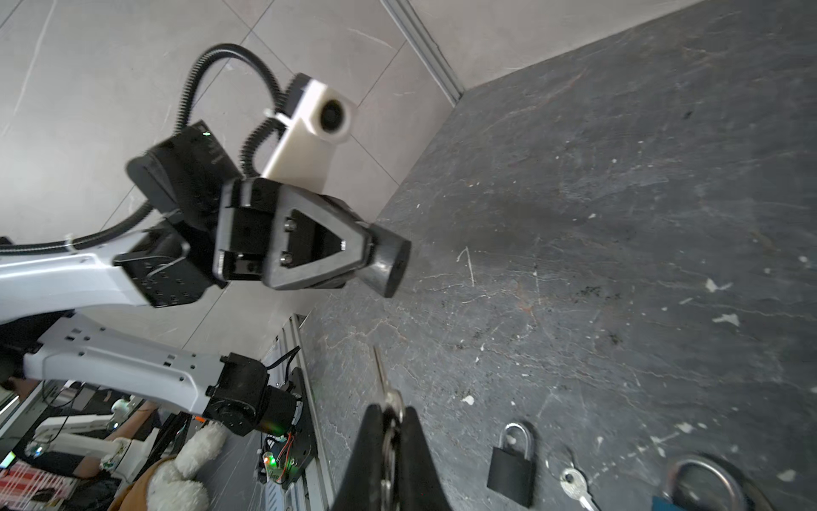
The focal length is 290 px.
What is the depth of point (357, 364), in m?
0.450
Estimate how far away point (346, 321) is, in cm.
54.7
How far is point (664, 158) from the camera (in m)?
0.273
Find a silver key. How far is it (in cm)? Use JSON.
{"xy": [574, 483], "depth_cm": 19.8}
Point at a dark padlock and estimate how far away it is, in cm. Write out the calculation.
Location: (512, 471)
Edge pixels: (490, 462), (534, 466)
Size in pixels = √((534 - 490)² + (466 - 462)²) = 44 px
True size ≈ 3.2 cm
Distance from the camera = focal length × true size / size in pixels = 290 × 3.2 / 44 = 21.1 cm
